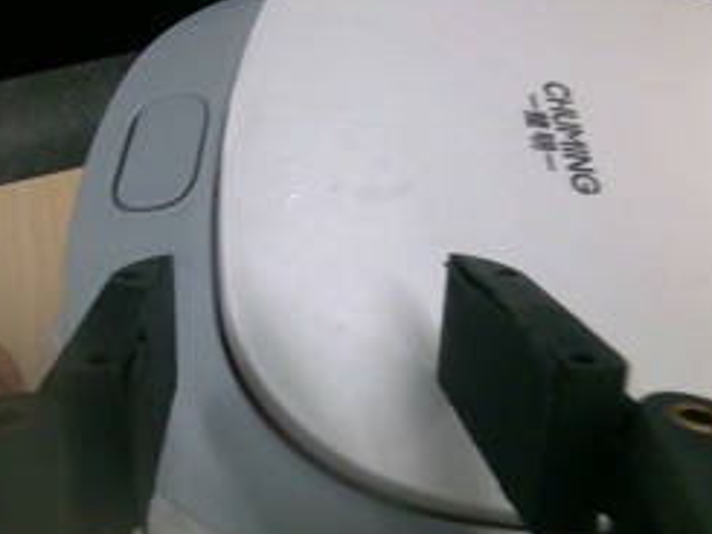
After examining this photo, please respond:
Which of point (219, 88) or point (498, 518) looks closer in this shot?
point (498, 518)

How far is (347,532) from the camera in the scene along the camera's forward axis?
10.8 cm

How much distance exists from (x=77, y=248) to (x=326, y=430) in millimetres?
71

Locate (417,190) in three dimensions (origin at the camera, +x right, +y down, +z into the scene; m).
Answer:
(0.013, -0.017, 0.147)

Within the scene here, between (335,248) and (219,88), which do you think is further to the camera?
(219,88)

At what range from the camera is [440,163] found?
153 mm

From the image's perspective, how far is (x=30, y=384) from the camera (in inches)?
14.57

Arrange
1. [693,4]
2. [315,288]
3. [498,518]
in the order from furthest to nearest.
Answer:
[693,4], [315,288], [498,518]

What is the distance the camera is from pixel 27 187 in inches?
18.20

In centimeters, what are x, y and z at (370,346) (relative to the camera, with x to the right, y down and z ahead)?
(0.2, 1.5, 12.2)

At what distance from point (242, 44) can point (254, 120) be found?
3.5 cm

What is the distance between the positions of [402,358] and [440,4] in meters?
0.120

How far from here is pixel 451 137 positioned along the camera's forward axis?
0.520 ft

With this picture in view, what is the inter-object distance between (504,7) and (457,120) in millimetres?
54

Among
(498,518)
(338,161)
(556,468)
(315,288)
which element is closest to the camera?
(556,468)

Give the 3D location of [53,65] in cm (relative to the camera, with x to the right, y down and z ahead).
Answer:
(-65.8, -44.4, 129.4)

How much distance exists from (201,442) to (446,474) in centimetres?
4.3

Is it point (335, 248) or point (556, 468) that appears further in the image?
point (335, 248)

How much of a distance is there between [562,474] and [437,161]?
0.092 metres

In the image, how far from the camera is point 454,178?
0.151 m

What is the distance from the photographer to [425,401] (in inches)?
4.08

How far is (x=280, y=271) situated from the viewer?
0.131 metres

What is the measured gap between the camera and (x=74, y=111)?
4.748 ft
